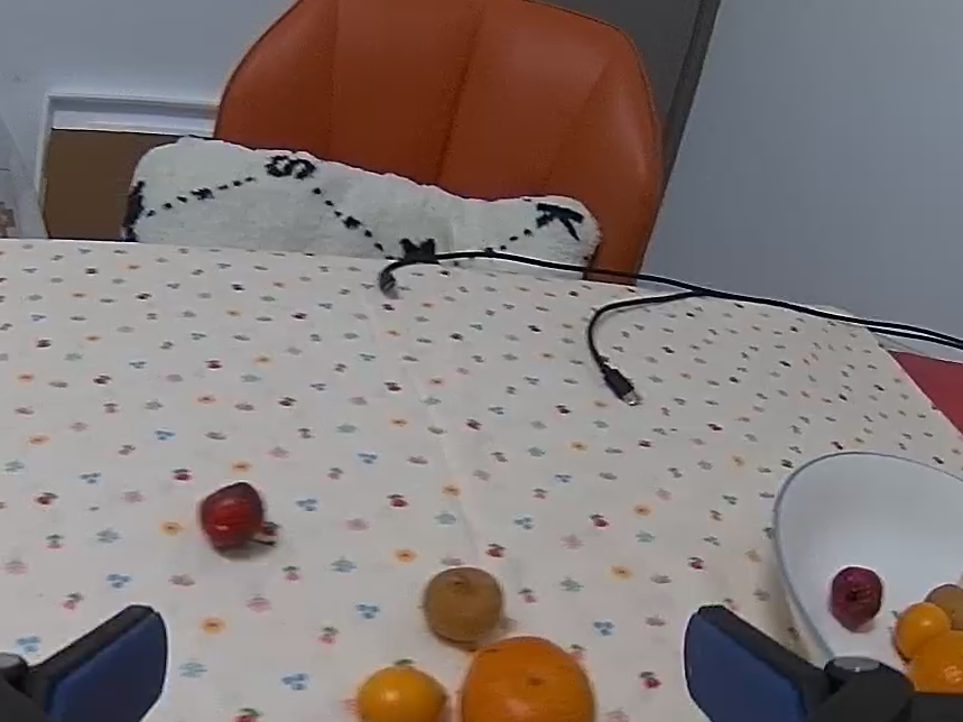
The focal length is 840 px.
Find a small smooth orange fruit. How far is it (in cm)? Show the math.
Position in the image: (397, 703)
Edges: (355, 705), (445, 705)
Size in pixels = 445 − 355 = 90 px
Physical size ≈ 2.7 cm
Depth = focal length × physical size / size in pixels = 840 × 2.7 / 90 = 25.2 cm
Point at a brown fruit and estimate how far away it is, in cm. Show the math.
Position in the image: (460, 601)
Edges: (422, 606), (502, 606)
Size in pixels = 502 − 422 = 80 px
Physical size ≈ 2.7 cm
Depth = focal length × physical size / size in pixels = 840 × 2.7 / 80 = 28.4 cm
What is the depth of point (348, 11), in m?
0.855
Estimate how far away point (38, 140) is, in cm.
151.6
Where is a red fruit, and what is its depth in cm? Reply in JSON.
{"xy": [859, 591], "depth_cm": 31.2}
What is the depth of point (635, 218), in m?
0.817
